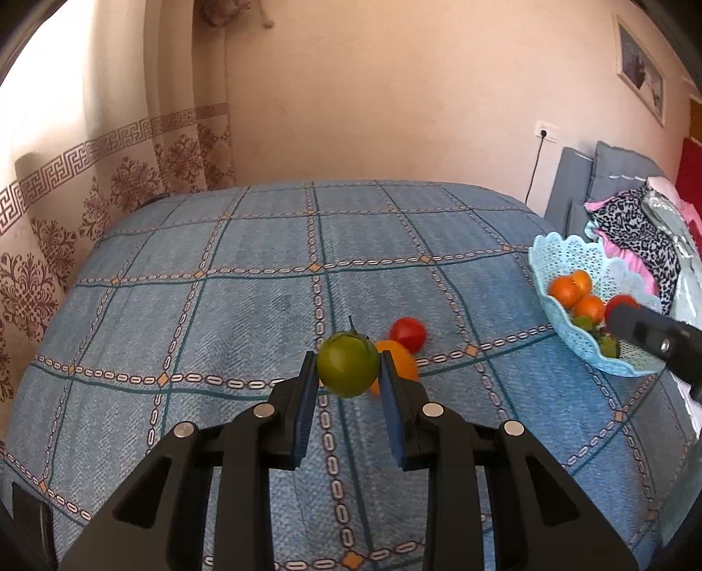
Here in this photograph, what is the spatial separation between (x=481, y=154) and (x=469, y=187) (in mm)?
792

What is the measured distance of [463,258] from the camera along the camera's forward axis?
30.5cm

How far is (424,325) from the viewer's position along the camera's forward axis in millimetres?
227

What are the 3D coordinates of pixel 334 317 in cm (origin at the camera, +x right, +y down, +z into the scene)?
(-1.1, 2.3, 23.2)

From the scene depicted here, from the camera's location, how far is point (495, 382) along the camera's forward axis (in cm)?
18.2

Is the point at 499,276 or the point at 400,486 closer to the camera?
the point at 400,486

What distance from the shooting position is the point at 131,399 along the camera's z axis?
0.145m

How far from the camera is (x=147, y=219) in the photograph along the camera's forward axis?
357 mm

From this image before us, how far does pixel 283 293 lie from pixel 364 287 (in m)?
0.078

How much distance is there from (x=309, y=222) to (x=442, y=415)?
316 mm

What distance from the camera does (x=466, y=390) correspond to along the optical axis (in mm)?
179

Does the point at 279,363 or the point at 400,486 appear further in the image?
the point at 279,363

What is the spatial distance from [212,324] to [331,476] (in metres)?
0.156

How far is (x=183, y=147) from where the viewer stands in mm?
560

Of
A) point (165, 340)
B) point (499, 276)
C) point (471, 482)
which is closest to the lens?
point (471, 482)

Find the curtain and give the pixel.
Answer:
[88,132]

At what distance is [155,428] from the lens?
133 mm

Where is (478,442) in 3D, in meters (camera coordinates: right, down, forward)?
(0.039, 0.046, 0.065)
